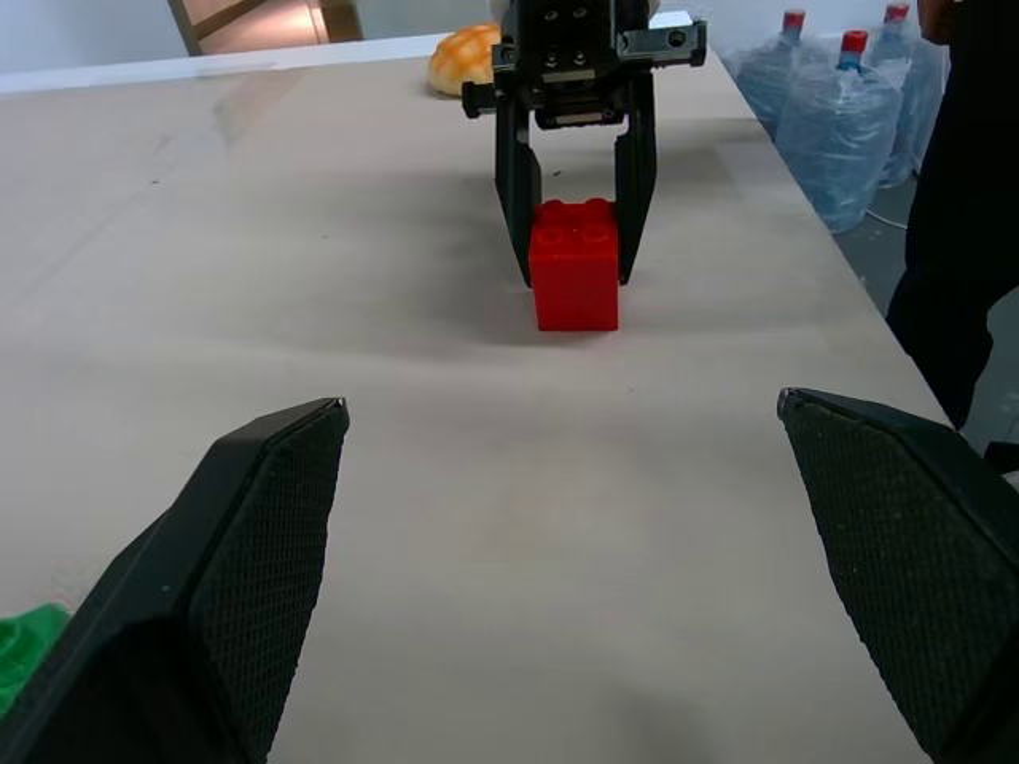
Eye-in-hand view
> Which object has the greater depth, the green cube at pixel (23, 651) or the red cube at pixel (575, 271)?
red cube
> I need the width of the red cube at pixel (575, 271). Report lengths in centimeters. Number only.
3.1
> Longest visible extent of the red cube at pixel (575, 271) (centimeters)? Number only.
4.8
